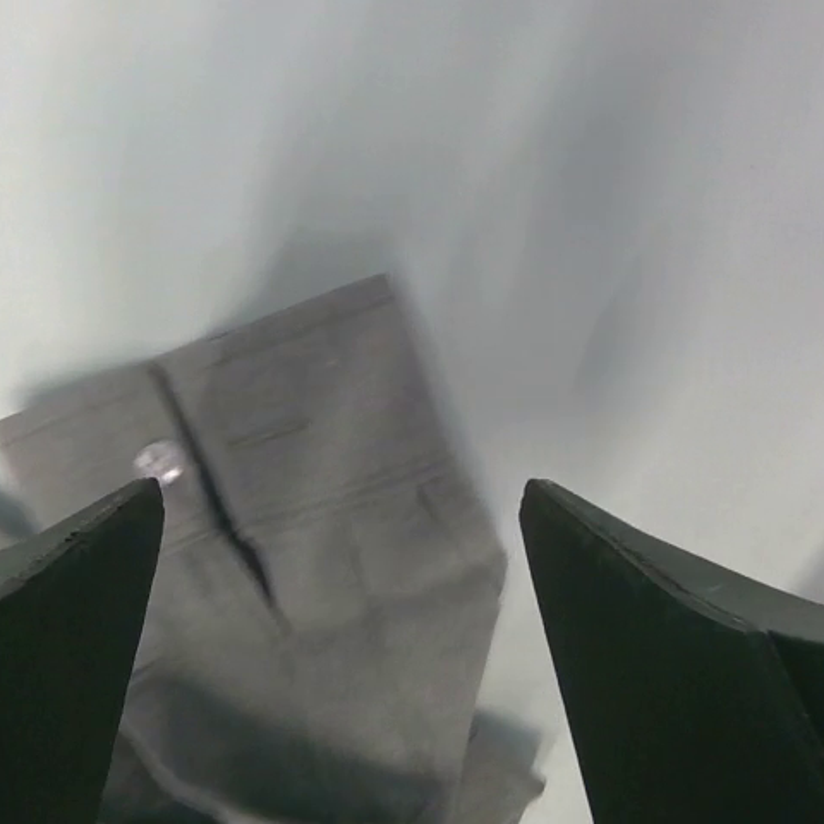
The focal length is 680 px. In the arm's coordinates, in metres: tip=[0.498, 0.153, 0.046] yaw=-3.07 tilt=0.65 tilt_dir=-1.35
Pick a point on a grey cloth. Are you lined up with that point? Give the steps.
Grey cloth: pixel (316, 704)
Going straight down, the gripper lands at: (344, 446)
Gap right in the picture ≈ -0.007 m
Gap up in the picture ≈ -0.074 m
Picture right, in the arm's axes = (cos(yaw), sin(yaw)) = (cos(-3.07), sin(-3.07)) = (-0.997, -0.072)
Picture up, in the arm's axes = (-sin(yaw), cos(yaw)) = (0.072, -0.997)
Move = gap right × picture right + gap up × picture up = -0.007 × (-0.997, -0.072) + (-0.074) × (0.072, -0.997) = (0.002, 0.074) m
Goal = tip + move = (0.498, 0.153) + (0.002, 0.074) = (0.500, 0.227) m
Distance to move = √(0.002² + 0.074²) = 0.074 m
Lined up (within 0.02 m)? 0.074 ≥ 0.02, so no
